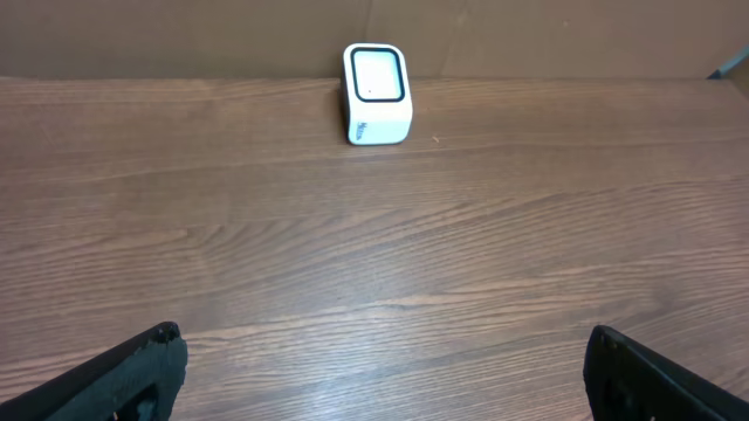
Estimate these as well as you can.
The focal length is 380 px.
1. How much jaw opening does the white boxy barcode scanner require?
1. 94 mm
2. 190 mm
1. 94 mm
